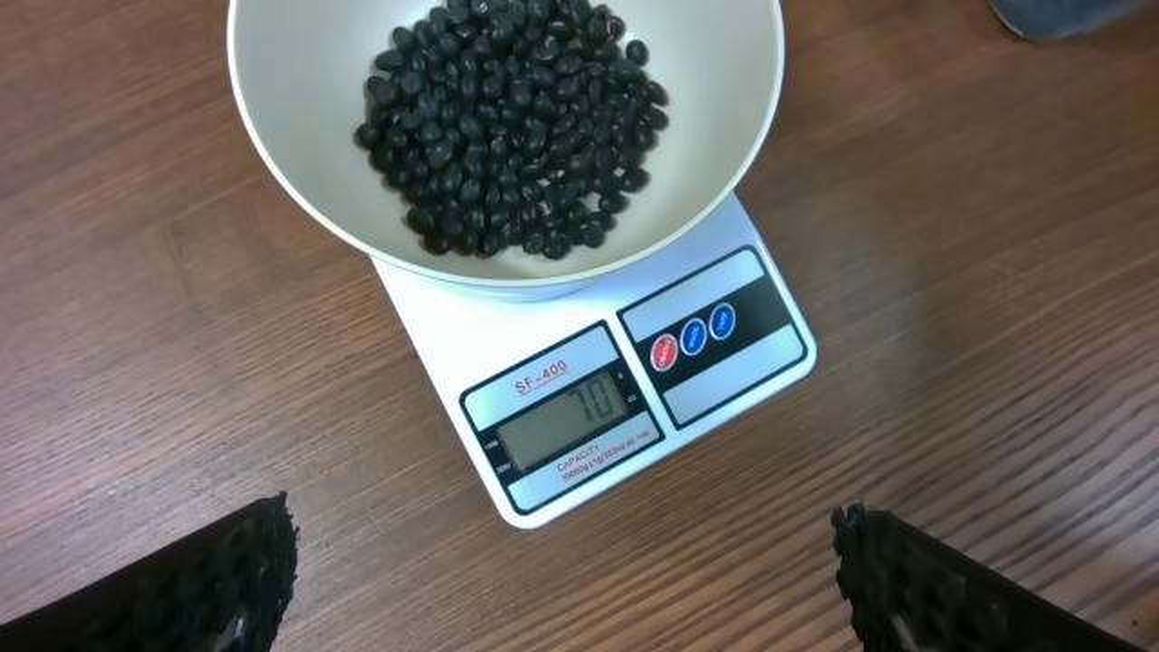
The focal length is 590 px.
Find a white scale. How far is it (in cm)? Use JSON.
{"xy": [585, 379], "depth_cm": 24.2}
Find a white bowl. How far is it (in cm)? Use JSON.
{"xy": [308, 44], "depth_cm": 20.3}
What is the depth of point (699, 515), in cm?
25.5
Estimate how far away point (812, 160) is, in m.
0.29
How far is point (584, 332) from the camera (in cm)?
24.3
